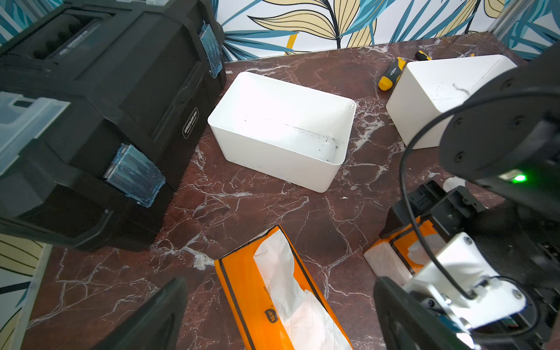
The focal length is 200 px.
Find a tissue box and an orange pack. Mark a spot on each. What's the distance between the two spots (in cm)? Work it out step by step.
Tissue box: at (271, 289), depth ≈ 20.6 cm
Orange pack: at (263, 332), depth ≈ 19.1 cm
Offset in the image plane ≈ 3.2 cm
Depth offset = 20.6 - 19.1 = 1.5 cm
Total distance = √(offset in the image plane² + depth offset²) = √(3.2² + 1.5²) = 3.5 cm
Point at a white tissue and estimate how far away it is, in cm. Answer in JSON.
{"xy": [313, 332], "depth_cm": 19.3}
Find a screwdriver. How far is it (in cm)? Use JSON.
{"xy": [391, 74], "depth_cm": 47.1}
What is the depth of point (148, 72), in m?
0.242
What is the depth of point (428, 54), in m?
0.552
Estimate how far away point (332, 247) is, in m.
0.305
